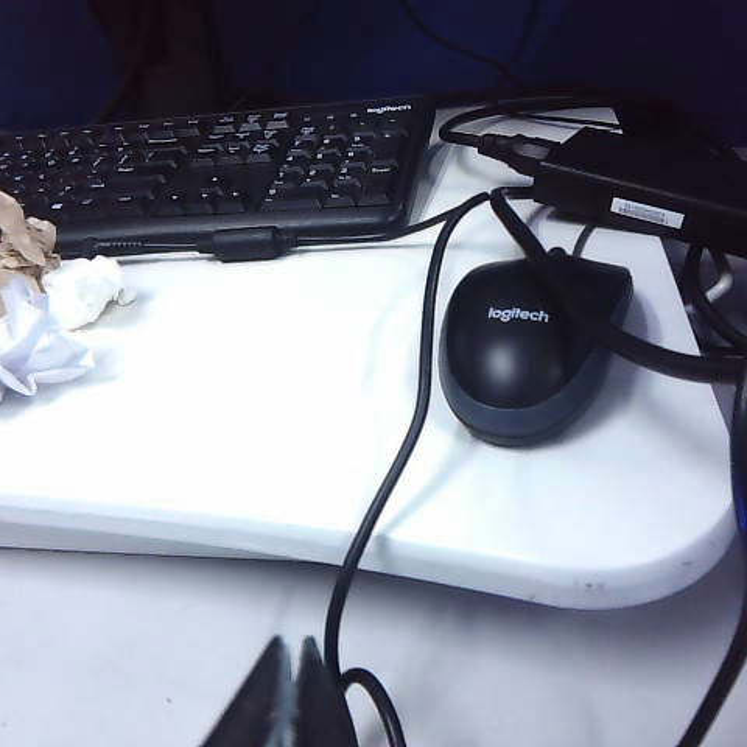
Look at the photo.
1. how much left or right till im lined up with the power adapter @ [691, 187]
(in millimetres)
right: 159 mm
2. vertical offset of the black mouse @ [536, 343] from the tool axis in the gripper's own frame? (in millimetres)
down: 28 mm
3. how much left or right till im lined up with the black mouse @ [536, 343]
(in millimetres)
right: 63 mm
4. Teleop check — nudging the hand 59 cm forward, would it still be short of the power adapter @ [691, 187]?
no
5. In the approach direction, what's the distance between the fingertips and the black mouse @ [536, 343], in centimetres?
13.5 cm
